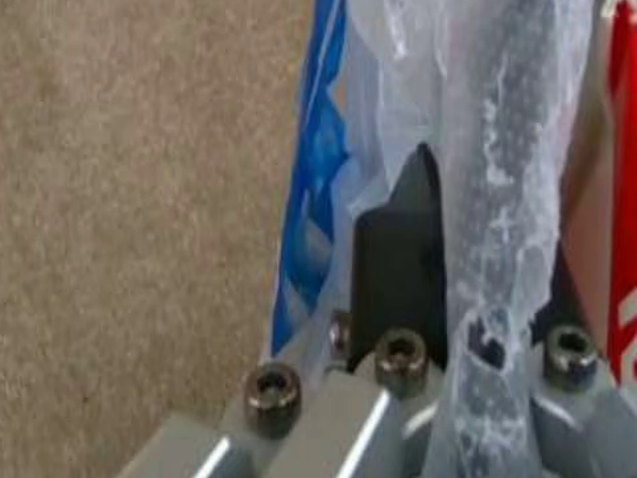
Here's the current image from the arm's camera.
From where the picture was taken, point (178,33) is about 48 centimeters away.
The vector from point (153,330) to point (53,254) has a length of 7 centimeters.
Along the camera's viewing axis, point (144,262) is 42 centimeters out.
Point (44,354) sits 39 centimeters from the camera.
Seen from the camera, point (0,229) lies at a depth of 42 centimeters.
The z-distance from the camera to point (53,254) is 42 centimeters.
The camera's distance to point (205,301) comes out to 41 centimeters.
